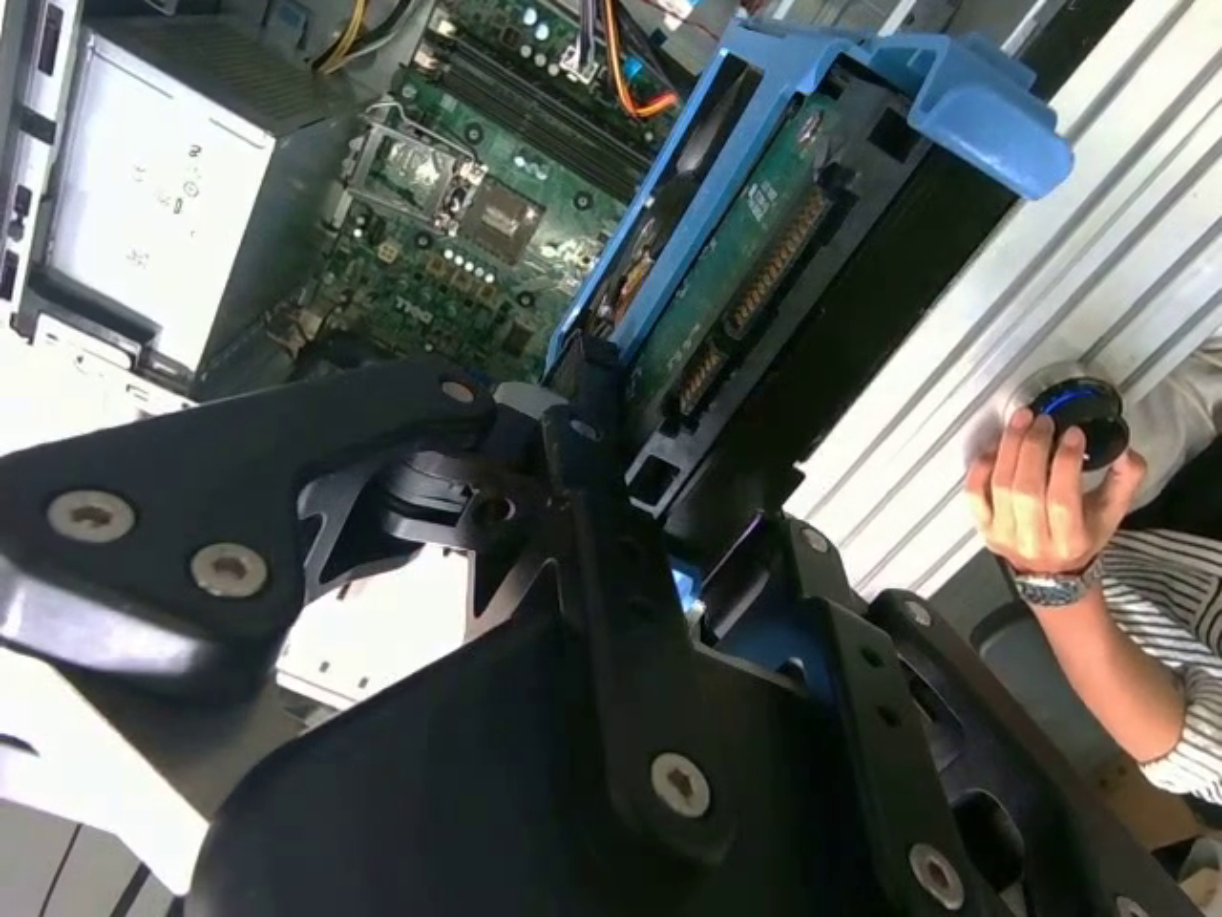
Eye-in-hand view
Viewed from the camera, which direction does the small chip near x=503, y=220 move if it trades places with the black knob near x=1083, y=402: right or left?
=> right
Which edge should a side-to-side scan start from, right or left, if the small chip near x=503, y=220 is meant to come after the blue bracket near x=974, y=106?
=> right
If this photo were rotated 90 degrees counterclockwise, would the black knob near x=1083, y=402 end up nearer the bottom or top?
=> top
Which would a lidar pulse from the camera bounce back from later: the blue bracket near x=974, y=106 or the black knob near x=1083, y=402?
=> the black knob
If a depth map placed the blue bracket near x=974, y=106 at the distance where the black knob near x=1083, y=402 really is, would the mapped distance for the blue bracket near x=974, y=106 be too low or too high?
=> too high
